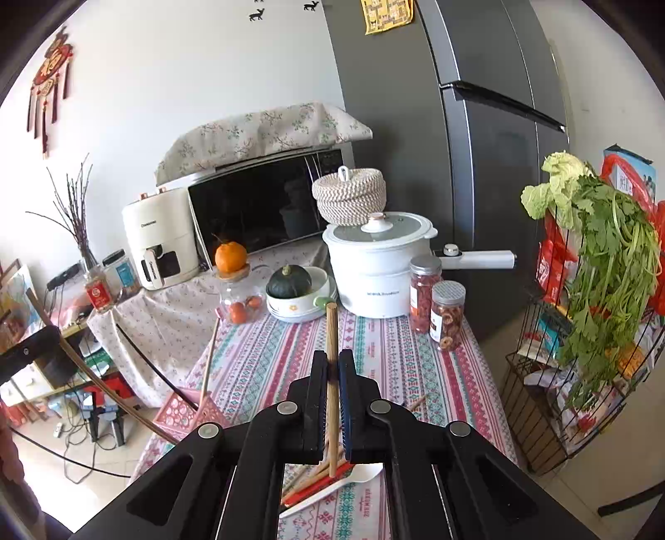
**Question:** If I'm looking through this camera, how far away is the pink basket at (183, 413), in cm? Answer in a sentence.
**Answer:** From where the picture was taken, the pink basket at (183, 413) is about 31.5cm away.

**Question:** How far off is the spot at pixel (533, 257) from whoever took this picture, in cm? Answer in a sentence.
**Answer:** In camera coordinates, the spot at pixel (533, 257) has a depth of 74.7cm.

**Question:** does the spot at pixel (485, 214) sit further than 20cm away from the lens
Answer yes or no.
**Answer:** yes

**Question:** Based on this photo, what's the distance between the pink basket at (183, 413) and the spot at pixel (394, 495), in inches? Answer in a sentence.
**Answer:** The real-world distance between the pink basket at (183, 413) and the spot at pixel (394, 495) is approximately 15.4in.

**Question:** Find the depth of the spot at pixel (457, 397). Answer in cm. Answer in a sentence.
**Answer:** The camera is separated from the spot at pixel (457, 397) by 33.8cm.

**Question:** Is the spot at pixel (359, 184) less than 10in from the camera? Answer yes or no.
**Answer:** no

